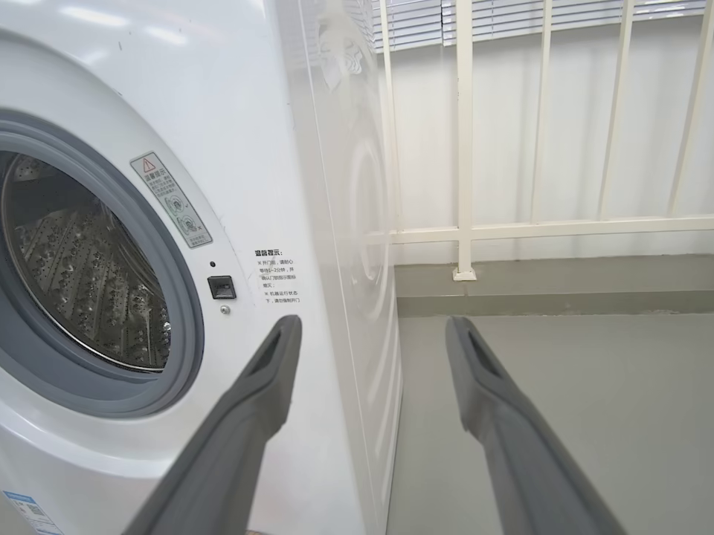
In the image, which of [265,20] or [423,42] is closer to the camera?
[265,20]

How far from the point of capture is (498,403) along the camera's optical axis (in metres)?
0.076

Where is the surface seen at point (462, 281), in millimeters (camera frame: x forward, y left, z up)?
(1236, -359, -48)

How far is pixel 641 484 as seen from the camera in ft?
1.878

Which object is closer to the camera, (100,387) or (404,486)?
(100,387)

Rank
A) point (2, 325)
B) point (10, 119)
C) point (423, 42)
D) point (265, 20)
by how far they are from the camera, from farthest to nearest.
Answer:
1. point (423, 42)
2. point (2, 325)
3. point (10, 119)
4. point (265, 20)

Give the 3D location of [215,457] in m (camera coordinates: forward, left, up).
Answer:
(0.063, 0.026, -0.034)

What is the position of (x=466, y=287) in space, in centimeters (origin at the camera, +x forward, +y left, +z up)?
(120.4, -36.3, -6.7)

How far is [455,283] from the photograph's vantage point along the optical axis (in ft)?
4.036

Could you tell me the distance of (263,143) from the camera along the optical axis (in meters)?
0.259

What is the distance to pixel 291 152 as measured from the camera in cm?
25.9

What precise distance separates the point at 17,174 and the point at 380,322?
0.502 metres

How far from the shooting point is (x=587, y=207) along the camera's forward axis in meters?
1.185

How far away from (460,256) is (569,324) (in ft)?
1.257

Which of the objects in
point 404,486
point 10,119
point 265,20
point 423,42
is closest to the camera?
point 265,20

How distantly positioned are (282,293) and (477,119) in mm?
1092

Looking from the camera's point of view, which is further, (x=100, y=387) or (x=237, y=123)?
(x=100, y=387)

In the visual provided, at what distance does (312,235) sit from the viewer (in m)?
0.280

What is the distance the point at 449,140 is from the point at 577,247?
0.599 m

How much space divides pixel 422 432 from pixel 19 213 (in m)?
0.770

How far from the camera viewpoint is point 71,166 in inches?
12.18

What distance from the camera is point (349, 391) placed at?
352 mm

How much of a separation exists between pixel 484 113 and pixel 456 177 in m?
0.207
